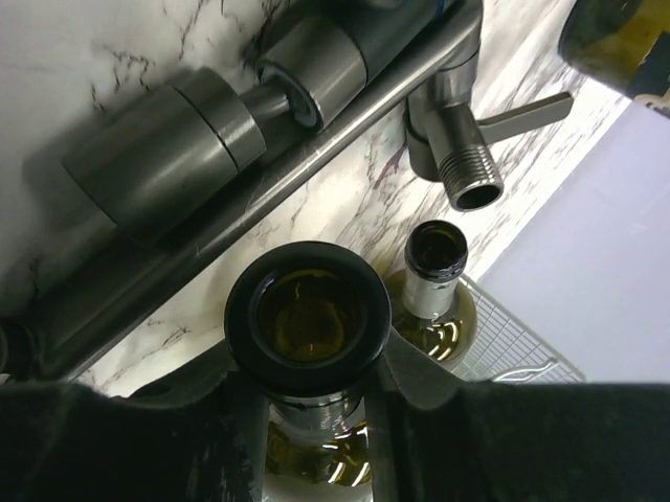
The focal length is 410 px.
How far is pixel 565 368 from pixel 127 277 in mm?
276

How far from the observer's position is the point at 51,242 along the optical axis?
0.364ft

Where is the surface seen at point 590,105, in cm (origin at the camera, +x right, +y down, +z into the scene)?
(25.6, -15.1, 41.1)

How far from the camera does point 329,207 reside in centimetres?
19.9

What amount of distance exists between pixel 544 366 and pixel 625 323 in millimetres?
406

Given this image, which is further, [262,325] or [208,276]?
[208,276]

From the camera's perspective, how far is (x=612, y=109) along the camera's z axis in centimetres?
50.2

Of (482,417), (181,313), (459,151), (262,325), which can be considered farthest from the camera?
(181,313)

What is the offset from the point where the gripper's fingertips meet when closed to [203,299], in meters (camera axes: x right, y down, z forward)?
(-0.053, 0.000, 0.029)

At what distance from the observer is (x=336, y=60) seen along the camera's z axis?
0.100 meters

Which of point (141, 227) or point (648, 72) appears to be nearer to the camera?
point (141, 227)

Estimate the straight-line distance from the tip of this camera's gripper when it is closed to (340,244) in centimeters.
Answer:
8.9

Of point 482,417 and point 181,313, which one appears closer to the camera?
point 482,417

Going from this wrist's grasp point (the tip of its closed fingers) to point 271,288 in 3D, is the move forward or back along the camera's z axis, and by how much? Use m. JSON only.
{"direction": "back", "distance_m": 0.060}

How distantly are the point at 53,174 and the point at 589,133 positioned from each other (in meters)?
0.573

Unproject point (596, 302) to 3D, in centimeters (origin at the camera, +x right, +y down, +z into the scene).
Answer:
(38.6, 7.3, 60.8)

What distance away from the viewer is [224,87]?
0.096 meters

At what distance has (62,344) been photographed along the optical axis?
0.110 m

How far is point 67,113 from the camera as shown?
92 mm

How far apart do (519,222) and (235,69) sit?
550 millimetres

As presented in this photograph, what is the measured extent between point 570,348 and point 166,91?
696 mm

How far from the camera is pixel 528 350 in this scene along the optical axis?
0.300 m

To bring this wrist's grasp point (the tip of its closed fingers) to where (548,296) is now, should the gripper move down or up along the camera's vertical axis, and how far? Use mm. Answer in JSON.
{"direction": "down", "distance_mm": 48}

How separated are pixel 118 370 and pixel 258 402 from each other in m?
0.109

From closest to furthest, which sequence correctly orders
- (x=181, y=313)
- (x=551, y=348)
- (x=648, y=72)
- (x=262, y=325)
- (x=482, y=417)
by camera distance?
(x=482, y=417), (x=262, y=325), (x=181, y=313), (x=648, y=72), (x=551, y=348)

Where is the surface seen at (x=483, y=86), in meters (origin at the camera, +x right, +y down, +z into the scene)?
(0.079, -0.092, 0.222)

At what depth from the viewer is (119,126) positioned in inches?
3.61
